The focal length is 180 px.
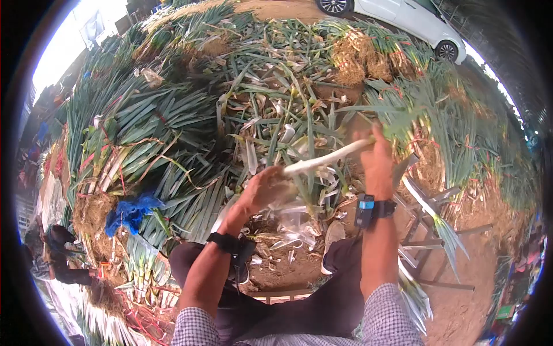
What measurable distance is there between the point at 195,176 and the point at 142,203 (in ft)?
0.934

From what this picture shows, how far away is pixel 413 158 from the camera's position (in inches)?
24.47

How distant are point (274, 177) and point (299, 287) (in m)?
0.588

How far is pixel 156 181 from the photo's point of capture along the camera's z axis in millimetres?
619

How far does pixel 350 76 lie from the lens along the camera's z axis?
114.7cm

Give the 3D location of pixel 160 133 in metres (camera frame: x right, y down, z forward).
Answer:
(-0.528, -0.190, 0.601)

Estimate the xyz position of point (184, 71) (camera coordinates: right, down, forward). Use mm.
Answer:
(-751, -804, 989)

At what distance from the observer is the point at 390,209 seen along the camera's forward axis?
327 mm

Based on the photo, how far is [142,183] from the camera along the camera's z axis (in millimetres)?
578

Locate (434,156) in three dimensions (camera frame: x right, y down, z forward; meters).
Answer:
(0.853, -0.124, 0.741)

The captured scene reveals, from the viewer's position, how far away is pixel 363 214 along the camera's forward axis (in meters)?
0.322

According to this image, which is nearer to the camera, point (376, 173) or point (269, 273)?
point (376, 173)

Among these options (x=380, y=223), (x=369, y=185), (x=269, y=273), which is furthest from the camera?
(x=269, y=273)

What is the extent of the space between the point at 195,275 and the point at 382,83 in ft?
4.742

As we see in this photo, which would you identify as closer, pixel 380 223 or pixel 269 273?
pixel 380 223

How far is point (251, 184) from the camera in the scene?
0.393 metres

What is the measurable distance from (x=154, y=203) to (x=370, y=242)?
0.726m

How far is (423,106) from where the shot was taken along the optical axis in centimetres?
82.5

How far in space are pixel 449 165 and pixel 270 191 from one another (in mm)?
1101

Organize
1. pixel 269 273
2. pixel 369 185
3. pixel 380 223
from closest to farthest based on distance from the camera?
pixel 380 223
pixel 369 185
pixel 269 273

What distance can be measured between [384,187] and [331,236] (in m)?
0.517

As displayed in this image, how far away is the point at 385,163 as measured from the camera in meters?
0.344
